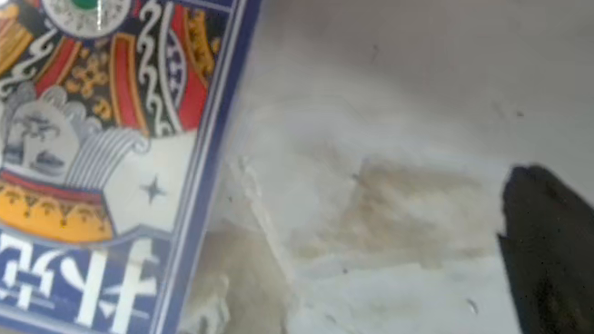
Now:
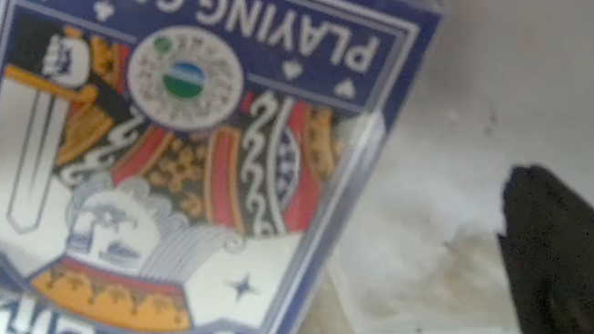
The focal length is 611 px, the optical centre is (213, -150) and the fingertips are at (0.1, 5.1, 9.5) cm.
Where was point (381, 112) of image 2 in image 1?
[244, 10]
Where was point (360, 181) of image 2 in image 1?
[235, 75]
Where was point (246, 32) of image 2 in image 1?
out of view
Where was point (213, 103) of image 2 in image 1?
[110, 12]
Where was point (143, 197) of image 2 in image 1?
[62, 105]
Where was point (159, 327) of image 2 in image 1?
[86, 237]
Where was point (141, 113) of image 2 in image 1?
[54, 26]
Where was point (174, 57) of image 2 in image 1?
out of view
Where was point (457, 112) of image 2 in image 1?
[341, 40]
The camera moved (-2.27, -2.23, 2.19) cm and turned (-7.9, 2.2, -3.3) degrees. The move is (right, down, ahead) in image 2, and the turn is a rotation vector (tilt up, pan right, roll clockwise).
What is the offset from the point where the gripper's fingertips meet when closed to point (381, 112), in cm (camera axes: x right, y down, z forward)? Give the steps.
Match in image 1: (244, 10)
Lens distortion: small
Without the rotation = (244, 10) rotated by (7.9, -2.2, 3.3) degrees = (213, -77)
Parallax in y = -77 - 112 = -189 px
Pixels from centre = -77 - (-150) = 73 px
Depth = (focal length · move down - pixels from centre · move ahead) / parallax = (611 · (-2.23) - 73 · 2.19) / (-189) = (-1362.53 - 159.87) / (-189) = -1522.4 / (-189) = 8.1 cm
Right of the camera ≈ 2.2 cm
Down from the camera ≈ 3.2 cm
From the fingertips = (right, down, depth) - fingertips = (2.2, 3.2, 8.1) - (0.1, 5.1, 9.5) = (2.1, -1.9, -1.4) cm
Would closing now pinch that exact spot? no
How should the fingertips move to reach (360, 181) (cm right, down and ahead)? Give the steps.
Match in image 1: (235, 75)
Lens distortion: small
Without the rotation = (235, 75) rotated by (7.9, -2.2, 3.3) degrees = (201, -16)
Parallax in y = -16 - 181 = -197 px
Pixels from centre = -16 - (-150) = 134 px
Depth = (focal length · move down - pixels from centre · move ahead) / parallax = (611 · (-2.23) - 134 · 2.19) / (-197) = (-1362.53 - 293.46) / (-197) = -1655.99 / (-197) = 8.4 cm
Right of the camera ≈ 2.0 cm
Down from the camera ≈ 4.2 cm
From the fingertips = (right, down, depth) - fingertips = (2.0, 4.2, 8.4) - (0.1, 5.1, 9.5) = (1.9, -0.9, -1.1) cm
Would closing now pinch that exact spot? maybe
